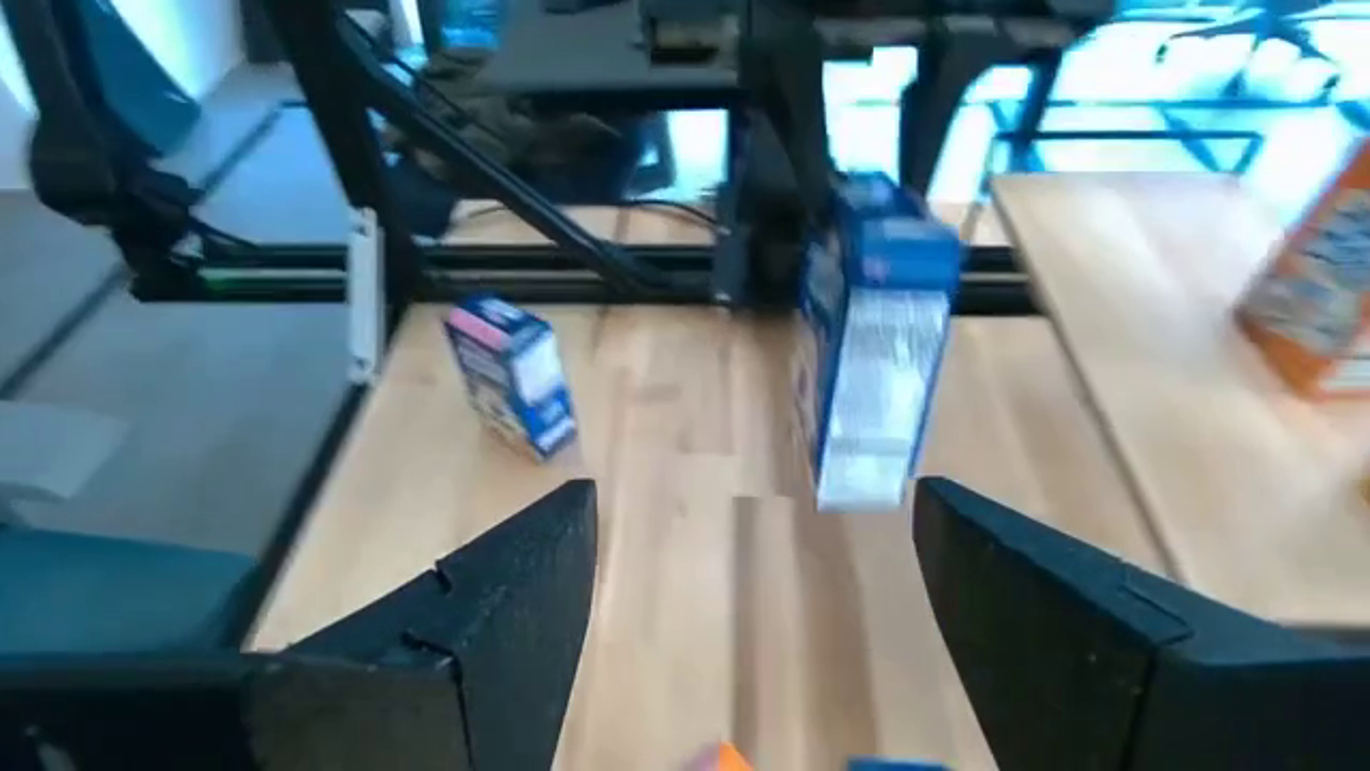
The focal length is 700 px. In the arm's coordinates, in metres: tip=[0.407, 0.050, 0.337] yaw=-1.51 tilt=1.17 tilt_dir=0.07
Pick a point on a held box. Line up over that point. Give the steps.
Held box: pixel (878, 367)
Going straight down, the gripper lands: below the image
Error right in the image: about 0.055 m
Error up in the image: about 0.134 m
Image right, in the arm's axes = (cos(yaw), sin(yaw)) = (cos(-1.51), sin(-1.51)) = (0.061, -0.998)
Image up, in the arm's axes = (-sin(yaw), cos(yaw)) = (0.998, 0.061)
Move = error right * image right + error up * image up = 0.055 * (0.061, -0.998) + 0.134 * (0.998, 0.061) = (0.137, -0.047) m
New position = tip + move = (0.407, 0.050) + (0.137, -0.047) = (0.544, 0.003) m
Length of the move = sqrt(0.137^2 + (-0.047)^2) = 0.145 m
Lined up before the move (within 0.02 m)? 0.145 >= 0.02, so no
